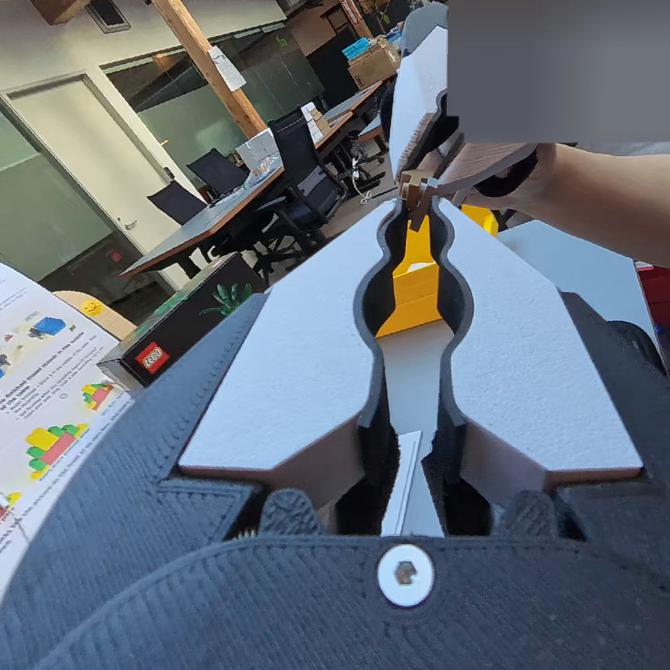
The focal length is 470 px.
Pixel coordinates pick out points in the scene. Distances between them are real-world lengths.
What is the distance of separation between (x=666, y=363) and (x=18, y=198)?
5.054m

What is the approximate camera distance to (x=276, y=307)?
9.7 centimetres

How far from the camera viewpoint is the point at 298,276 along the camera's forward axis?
0.338 feet

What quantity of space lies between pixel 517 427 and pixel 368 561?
0.092ft

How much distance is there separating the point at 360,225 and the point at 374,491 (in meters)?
0.478

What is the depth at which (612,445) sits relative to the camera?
6.5 cm

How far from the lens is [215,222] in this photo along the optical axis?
2.613 meters

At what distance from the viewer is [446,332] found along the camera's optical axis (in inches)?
27.49

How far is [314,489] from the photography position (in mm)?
76

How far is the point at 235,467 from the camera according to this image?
7.2cm

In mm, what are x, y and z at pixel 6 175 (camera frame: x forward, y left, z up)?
(4440, 2748, 1421)

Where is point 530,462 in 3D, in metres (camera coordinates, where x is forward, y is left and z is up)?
(0.065, -0.027, -0.017)

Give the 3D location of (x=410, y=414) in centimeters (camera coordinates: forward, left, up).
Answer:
(62.1, -10.1, -9.5)

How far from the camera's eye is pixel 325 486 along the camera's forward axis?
0.253 feet

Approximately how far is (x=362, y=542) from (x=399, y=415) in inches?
22.96

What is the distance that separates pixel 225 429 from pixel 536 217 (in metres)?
0.298

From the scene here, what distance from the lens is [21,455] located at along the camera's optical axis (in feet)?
2.023

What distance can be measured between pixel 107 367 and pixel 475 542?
1.908 ft
